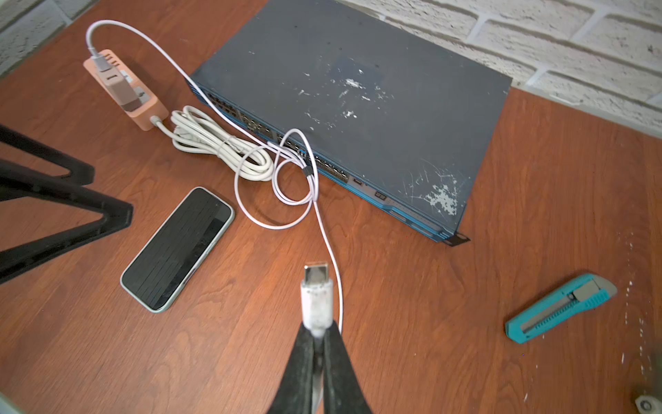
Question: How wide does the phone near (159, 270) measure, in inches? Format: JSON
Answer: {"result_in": 3.0}

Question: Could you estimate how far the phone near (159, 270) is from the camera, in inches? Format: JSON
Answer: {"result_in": 11.6}

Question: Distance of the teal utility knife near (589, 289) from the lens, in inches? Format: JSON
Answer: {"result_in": 11.8}

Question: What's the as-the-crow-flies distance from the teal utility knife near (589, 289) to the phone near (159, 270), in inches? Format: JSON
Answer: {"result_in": 21.7}

